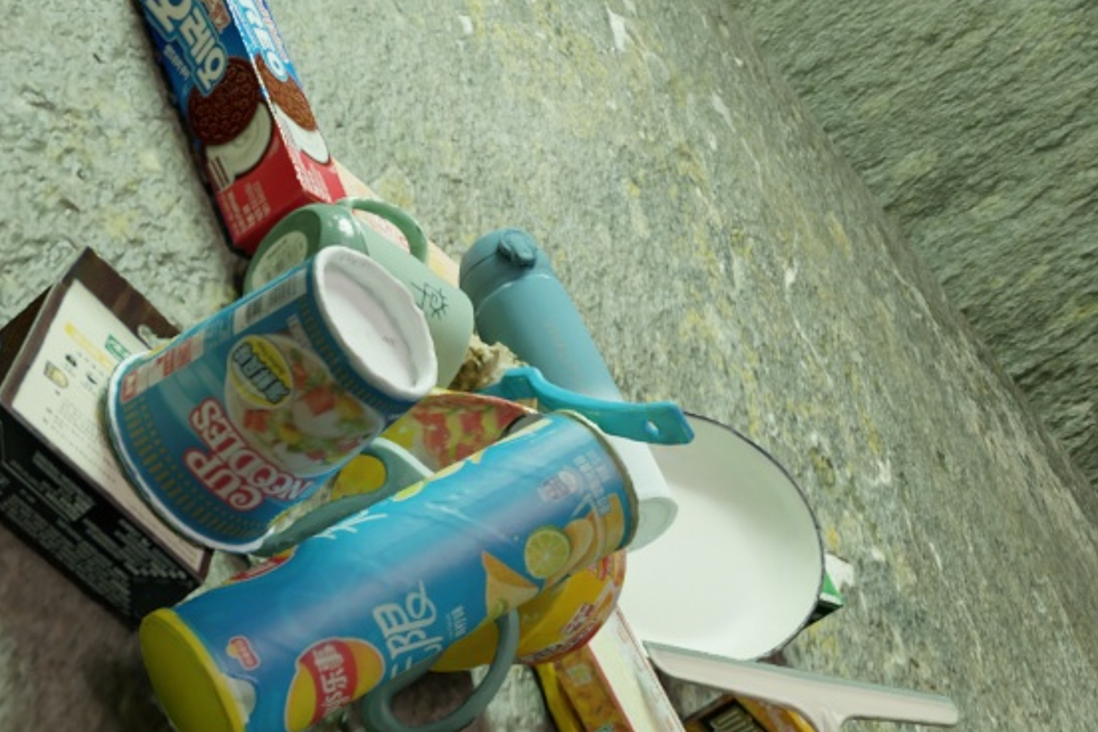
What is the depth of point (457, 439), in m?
0.869
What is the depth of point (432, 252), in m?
1.128
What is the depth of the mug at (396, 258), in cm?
100.0
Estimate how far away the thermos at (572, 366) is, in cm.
111.6
